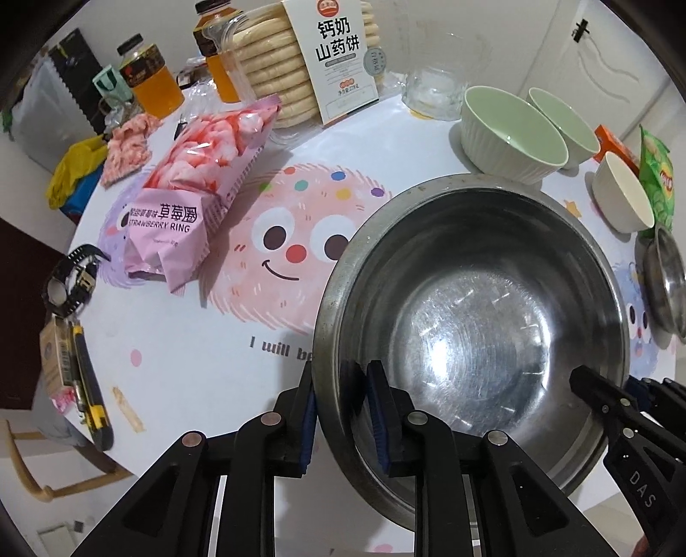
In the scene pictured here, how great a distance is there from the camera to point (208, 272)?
0.659ft

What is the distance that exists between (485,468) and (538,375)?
0.132 metres

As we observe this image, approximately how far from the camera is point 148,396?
177mm

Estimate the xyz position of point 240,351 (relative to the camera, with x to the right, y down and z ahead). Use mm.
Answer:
(-79, 38, 185)

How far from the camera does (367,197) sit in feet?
0.696

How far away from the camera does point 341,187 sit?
21.5 centimetres

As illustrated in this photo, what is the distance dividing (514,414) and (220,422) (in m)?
0.218

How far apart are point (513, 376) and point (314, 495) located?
16.8cm

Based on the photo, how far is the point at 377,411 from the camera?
86mm

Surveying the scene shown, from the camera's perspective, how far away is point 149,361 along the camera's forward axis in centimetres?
18.4

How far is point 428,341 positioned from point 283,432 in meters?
0.107

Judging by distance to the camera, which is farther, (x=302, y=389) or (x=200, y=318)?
(x=200, y=318)

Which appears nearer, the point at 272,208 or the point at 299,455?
the point at 299,455

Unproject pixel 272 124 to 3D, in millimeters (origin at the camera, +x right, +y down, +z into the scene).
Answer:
(-57, -137, 166)

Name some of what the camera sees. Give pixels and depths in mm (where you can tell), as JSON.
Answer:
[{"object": "biscuit pack", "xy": [308, 68]}, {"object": "watch", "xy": [73, 277]}, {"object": "large steel bowl", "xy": [471, 342], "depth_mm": 155}, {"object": "glass", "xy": [433, 93]}, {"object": "pink strawberry-ring bag", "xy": [193, 184]}]

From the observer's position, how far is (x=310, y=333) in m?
0.187

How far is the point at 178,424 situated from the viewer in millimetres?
172

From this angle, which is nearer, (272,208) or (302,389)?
(302,389)
